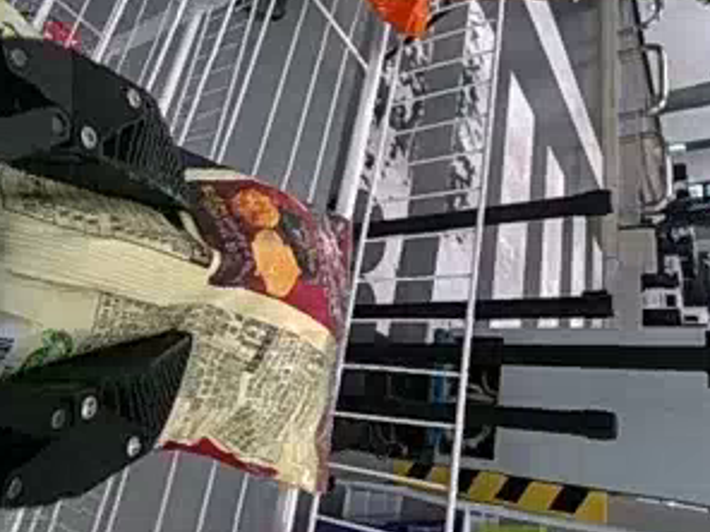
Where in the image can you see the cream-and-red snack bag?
(260, 367)

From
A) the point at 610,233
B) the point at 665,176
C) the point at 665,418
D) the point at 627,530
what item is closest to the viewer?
the point at 627,530

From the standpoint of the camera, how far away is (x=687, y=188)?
24.764 ft

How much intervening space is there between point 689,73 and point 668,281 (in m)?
3.203

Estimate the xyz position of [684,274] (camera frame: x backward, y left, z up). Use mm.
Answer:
(-8410, -5442, -140)

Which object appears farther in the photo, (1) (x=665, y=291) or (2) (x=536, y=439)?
(1) (x=665, y=291)

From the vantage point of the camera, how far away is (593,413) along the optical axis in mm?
1275

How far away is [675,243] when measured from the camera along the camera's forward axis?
27.780 ft

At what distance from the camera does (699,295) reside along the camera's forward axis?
8220mm

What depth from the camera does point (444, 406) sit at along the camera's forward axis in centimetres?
141.5

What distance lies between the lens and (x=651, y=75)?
7361 mm

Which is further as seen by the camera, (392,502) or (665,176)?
(665,176)

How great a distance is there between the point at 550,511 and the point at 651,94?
301.77 inches

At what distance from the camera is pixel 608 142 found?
6362mm

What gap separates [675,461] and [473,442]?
66.5cm

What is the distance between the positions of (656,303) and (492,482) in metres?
7.850

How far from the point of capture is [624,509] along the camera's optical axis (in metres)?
1.620

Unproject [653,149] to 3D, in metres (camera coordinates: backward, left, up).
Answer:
(-7.580, -4.428, 1.726)
